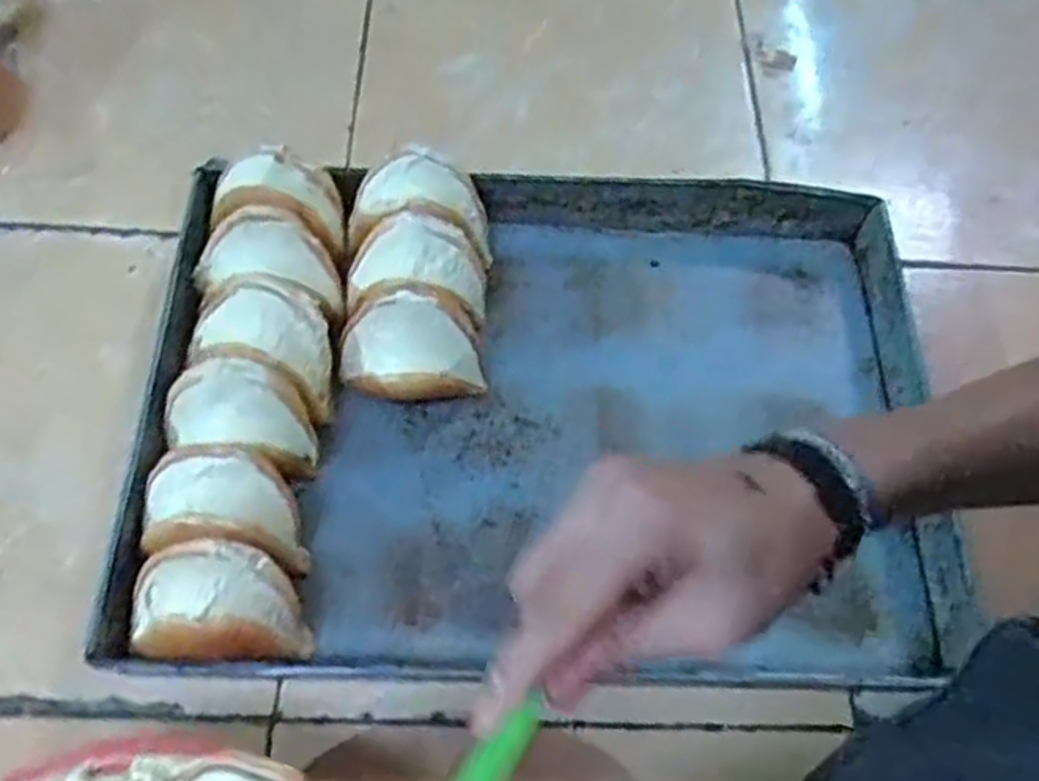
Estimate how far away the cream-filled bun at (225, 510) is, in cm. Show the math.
Endpoints: (141, 522), (300, 521)
True span ≈ 11.1 cm
Span in pixels = √((300 − 141)² + (522 − 521)²) = 159 px
Focal length ≈ 900 px
Depth = focal length × true span ÷ span in pixels = 900 × 11.1 ÷ 159 = 62.8 cm
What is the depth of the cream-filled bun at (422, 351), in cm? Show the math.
Endpoints: (341, 345), (478, 345)
True span ≈ 10.6 cm
Span in pixels = 478 − 341 = 137 px
Depth = focal length × true span ÷ span in pixels = 900 × 10.6 ÷ 137 = 69.6 cm
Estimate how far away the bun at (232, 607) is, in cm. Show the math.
Endpoints: (129, 632), (311, 632)
True span ≈ 12.0 cm
Span in pixels = 311 − 129 = 182 px
Depth = focal length × true span ÷ span in pixels = 900 × 12.0 ÷ 182 = 59.3 cm
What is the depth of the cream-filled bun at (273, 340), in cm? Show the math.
Endpoints: (201, 309), (332, 369)
True span ≈ 11.0 cm
Span in pixels = √((332 − 201)² + (369 − 309)²) = 144 px
Depth = focal length × true span ÷ span in pixels = 900 × 11.0 ÷ 144 = 68.8 cm
